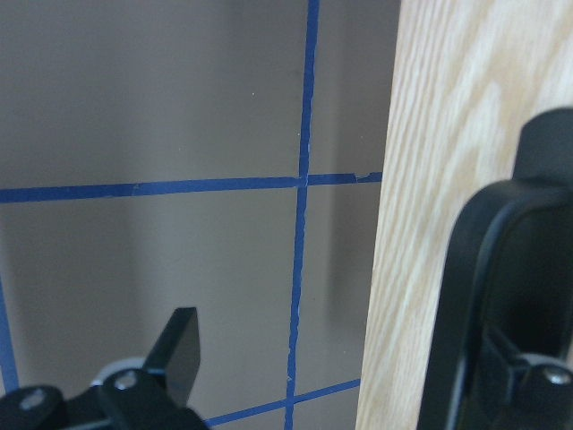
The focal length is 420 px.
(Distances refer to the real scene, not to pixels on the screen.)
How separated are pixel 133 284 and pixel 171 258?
1.41 inches

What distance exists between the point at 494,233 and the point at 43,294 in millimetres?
319

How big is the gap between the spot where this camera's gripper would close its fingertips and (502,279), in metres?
0.064

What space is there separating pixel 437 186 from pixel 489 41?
60 mm

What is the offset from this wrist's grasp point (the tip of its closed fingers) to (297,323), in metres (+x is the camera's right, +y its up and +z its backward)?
(-0.008, -0.071, -0.257)

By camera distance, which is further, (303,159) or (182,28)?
(303,159)

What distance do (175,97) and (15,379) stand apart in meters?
0.251

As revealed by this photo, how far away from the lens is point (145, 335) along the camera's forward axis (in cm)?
35.6

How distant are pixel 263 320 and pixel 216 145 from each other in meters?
0.172

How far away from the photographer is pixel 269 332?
0.406m

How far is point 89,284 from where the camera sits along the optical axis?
0.325 meters

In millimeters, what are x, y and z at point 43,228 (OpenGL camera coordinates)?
(-180, -11, -301)

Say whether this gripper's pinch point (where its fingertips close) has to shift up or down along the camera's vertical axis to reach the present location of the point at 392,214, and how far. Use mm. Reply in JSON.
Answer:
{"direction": "up", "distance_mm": 38}

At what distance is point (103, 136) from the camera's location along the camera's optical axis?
0.299m

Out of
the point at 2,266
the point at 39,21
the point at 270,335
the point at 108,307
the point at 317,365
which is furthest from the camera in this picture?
the point at 317,365

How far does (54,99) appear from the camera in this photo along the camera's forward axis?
281mm

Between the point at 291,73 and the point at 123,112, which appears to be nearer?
the point at 123,112

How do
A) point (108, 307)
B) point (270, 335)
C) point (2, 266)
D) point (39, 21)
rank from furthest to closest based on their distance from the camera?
point (270, 335) > point (108, 307) > point (2, 266) > point (39, 21)

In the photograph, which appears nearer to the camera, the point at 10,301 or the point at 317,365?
the point at 10,301

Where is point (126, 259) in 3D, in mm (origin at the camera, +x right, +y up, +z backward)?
(-132, -36, -331)

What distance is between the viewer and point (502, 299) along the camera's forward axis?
0.411ft

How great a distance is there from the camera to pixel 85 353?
34.0 cm

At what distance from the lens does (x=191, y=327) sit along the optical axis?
13.3 cm

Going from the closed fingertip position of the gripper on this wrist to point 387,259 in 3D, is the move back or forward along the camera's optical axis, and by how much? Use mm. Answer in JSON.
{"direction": "forward", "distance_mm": 54}

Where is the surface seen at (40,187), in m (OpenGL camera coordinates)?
(-0.177, 0.018, -0.293)

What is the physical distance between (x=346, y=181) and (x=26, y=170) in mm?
256

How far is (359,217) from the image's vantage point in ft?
1.342
